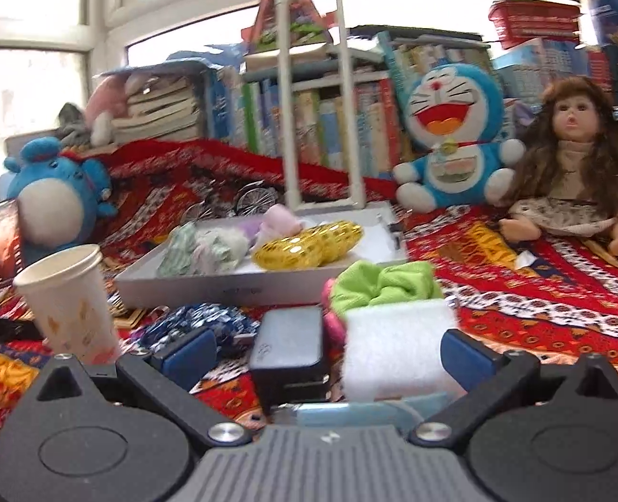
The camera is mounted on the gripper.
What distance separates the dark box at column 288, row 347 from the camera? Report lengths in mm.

196

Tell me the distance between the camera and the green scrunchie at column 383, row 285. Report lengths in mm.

225

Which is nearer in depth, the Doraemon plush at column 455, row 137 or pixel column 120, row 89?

Doraemon plush at column 455, row 137

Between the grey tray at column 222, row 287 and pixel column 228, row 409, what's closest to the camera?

pixel column 228, row 409

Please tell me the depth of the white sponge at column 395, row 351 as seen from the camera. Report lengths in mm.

162

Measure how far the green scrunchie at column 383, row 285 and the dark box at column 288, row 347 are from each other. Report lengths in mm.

74

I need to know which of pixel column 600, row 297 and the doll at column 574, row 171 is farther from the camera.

doll at column 574, row 171

